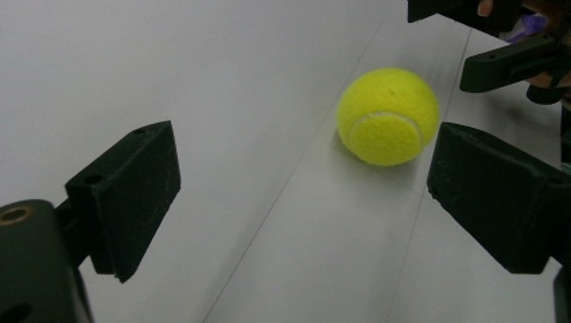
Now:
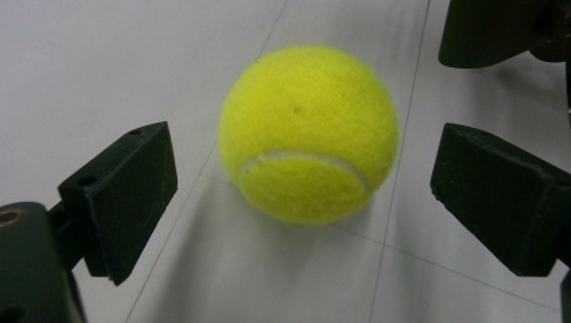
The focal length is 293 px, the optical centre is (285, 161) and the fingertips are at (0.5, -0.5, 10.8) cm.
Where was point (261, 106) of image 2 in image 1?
[373, 91]
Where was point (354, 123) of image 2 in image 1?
[419, 102]
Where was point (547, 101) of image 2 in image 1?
[546, 134]
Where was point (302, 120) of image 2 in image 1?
[394, 98]
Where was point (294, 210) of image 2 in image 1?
[382, 145]
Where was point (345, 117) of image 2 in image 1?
[415, 99]
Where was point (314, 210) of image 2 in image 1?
[392, 146]
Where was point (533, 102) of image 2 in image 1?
[534, 133]
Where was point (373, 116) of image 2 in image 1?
[428, 103]
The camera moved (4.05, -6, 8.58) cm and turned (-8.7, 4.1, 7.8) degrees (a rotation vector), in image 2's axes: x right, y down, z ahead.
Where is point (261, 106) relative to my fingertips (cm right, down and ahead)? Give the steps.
Match in image 1: (373, 91)
Lens distortion: small
Corrected for the turn = (373, 91) rotated by (8.7, -4.1, -7.8) degrees = (341, 33)
Disparity in x = 341 - 261 = 80 px
Pixels from centre = 341 - 285 = 56 px
Depth = (focal length * move right - pixels from centre * move ahead) / disparity = (293 * 4.05 - 56 * 8.58) / 80 = (1186.65 - 480.48) / 80 = 706.17 / 80 = 8.8 cm
Right of the camera = (x - centre x) * depth / focal length = (261 - 285) * 8.8 / 293 = -0.7 cm
Down from the camera = (y - centre y) * depth / focal length = (106 - 161) * 8.8 / 293 = -1.7 cm
Offset = (right, down, depth) - fingertips = (-0.7, -1.7, 8.8) - (0.5, -0.5, 10.8) = (-1.2, -1.2, -2.0) cm
Would closing now pinch that exact spot? maybe
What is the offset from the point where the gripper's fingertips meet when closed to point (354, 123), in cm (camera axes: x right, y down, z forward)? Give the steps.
Match in image 1: (419, 102)
Lens distortion: small
Corrected for the turn = (419, 102) rotated by (8.7, -4.1, -7.8) degrees = (388, 40)
Disparity in y = 40 - 123 = -83 px
Pixels from centre = 40 - 161 = -121 px
Depth = (focal length * move down - pixels from centre * move ahead) / disparity = (293 * (-6) - (-121) * 8.58) / (-83) = (-1758 - (-1038.18)) / (-83) = -719.82 / (-83) = 8.7 cm
Right of the camera = (x - centre x) * depth / focal length = (354 - 285) * 8.7 / 293 = 2.0 cm
Down from the camera = (y - centre y) * depth / focal length = (123 - 161) * 8.7 / 293 = -1.1 cm
Offset = (right, down, depth) - fingertips = (2.0, -1.1, 8.7) - (0.5, -0.5, 10.8) = (1.5, -0.6, -2.1) cm
Would closing now pinch that exact spot? maybe
